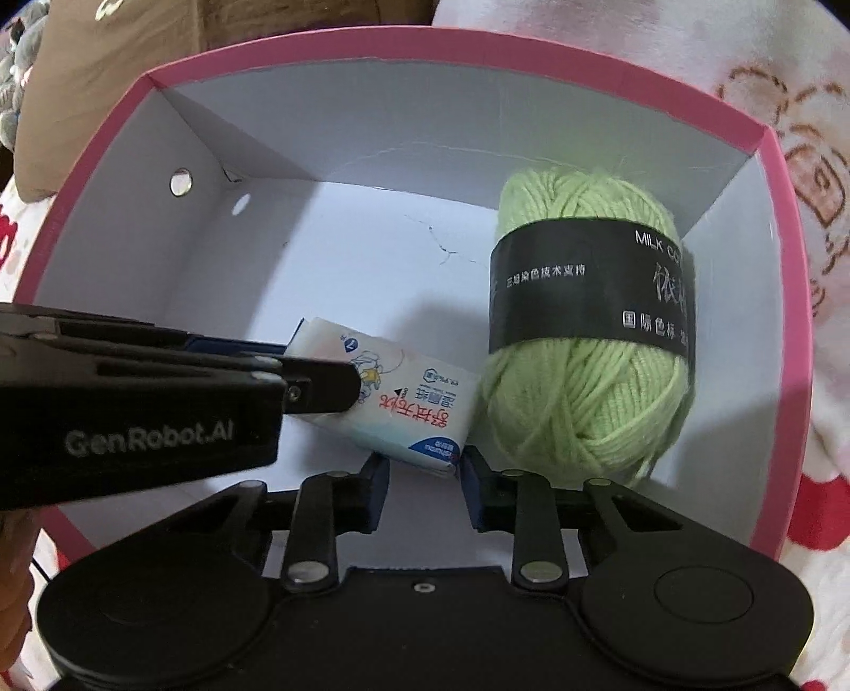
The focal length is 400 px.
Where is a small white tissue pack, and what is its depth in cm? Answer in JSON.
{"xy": [404, 404], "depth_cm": 14.7}
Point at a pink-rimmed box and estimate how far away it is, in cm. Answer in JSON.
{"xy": [425, 45], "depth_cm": 10.1}
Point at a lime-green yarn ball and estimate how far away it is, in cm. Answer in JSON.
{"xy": [584, 394], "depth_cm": 10.6}
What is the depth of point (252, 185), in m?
0.22
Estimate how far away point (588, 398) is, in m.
0.10
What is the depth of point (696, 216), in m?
0.13
